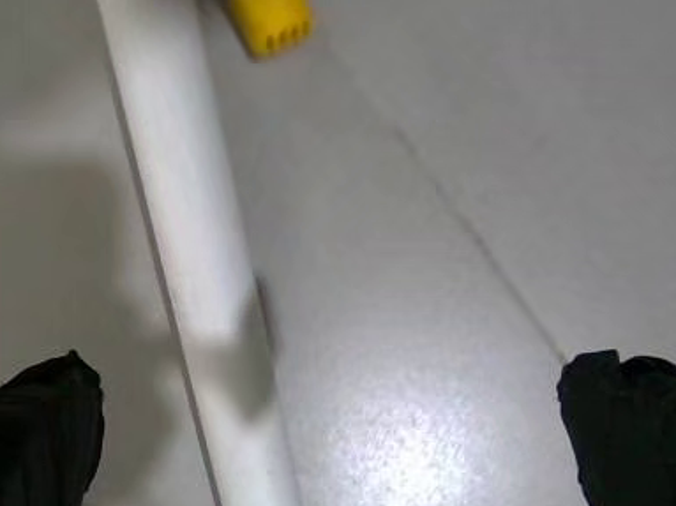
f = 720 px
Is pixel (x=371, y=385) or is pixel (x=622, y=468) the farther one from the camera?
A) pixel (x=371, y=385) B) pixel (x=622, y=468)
A
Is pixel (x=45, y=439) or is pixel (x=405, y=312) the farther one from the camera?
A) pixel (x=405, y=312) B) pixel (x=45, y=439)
A
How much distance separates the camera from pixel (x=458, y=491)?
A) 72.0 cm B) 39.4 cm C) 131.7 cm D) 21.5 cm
B
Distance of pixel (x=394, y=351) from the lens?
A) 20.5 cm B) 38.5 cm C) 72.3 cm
B
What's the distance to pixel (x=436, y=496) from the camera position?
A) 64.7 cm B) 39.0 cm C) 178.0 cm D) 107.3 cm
B
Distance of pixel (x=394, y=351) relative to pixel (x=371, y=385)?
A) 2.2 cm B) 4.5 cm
A
